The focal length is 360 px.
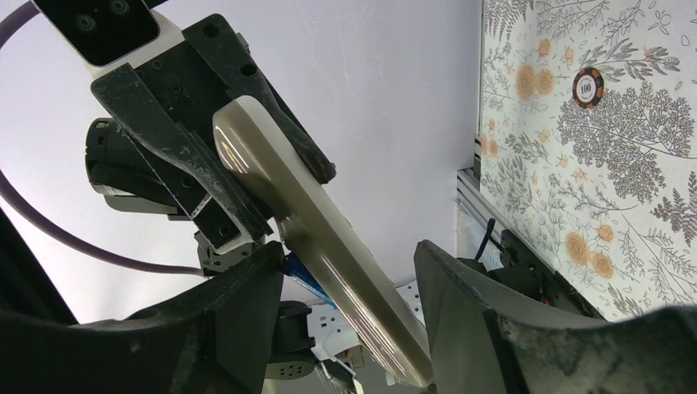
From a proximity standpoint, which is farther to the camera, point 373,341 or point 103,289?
point 103,289

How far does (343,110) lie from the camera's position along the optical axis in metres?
0.672

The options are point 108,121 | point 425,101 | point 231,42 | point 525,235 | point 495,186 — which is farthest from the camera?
point 425,101

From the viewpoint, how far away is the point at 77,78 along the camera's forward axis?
58.3 cm

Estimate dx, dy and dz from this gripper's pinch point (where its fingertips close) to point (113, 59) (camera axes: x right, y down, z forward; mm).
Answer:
(-126, -94, 39)

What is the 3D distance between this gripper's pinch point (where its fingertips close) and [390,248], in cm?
71.0

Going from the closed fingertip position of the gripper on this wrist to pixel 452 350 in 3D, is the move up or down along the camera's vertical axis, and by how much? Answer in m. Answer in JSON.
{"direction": "down", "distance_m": 0.021}

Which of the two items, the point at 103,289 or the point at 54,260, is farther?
the point at 103,289

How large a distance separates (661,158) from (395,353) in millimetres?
305

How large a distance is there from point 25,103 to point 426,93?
69.7 centimetres

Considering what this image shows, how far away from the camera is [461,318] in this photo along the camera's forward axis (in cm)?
8.4

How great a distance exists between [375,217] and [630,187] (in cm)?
51.5

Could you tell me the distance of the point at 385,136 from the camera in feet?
2.329

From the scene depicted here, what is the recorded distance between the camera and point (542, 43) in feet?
1.354

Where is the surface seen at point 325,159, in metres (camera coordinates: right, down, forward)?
(-0.009, -0.014, 0.121)

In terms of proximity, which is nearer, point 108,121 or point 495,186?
point 108,121

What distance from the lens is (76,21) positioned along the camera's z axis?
171 mm

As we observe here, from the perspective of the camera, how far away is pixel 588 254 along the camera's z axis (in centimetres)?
40.6

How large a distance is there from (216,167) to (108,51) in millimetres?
119

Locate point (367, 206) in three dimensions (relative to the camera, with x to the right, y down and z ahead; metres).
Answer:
(0.035, 0.012, 0.782)

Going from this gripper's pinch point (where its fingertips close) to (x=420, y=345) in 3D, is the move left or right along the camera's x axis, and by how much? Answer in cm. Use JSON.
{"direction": "right", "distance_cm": 2.7}

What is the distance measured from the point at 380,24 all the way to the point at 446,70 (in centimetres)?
15.2

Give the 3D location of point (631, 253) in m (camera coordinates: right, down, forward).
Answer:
(0.272, 0.051, 0.342)

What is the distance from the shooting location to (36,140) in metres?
0.621

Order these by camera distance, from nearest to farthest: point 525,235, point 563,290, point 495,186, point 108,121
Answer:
point 108,121 → point 563,290 → point 525,235 → point 495,186

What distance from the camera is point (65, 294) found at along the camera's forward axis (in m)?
0.788

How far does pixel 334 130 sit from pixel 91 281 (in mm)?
634
